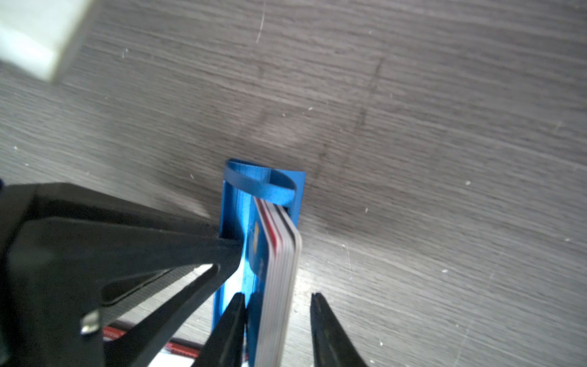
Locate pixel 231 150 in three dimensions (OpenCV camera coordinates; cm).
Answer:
(-2.9, -1.8, 12.0)

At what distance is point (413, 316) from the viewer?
0.121 meters

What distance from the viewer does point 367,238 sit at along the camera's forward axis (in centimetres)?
11.7

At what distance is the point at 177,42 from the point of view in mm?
113

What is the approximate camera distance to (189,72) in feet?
0.378

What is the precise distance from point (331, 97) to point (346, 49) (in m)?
0.022

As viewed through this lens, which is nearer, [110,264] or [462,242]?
[110,264]

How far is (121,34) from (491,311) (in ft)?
0.832

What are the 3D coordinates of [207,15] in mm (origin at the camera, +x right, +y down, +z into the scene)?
(-39, -83, 108)

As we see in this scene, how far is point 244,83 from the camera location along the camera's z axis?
11.1cm

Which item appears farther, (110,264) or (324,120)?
(324,120)

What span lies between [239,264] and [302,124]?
80 millimetres

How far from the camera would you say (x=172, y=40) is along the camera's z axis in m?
0.113

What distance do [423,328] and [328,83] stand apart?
14.3cm

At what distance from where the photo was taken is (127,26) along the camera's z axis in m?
0.116

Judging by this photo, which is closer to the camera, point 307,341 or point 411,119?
point 411,119

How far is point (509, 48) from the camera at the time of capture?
9.0 cm
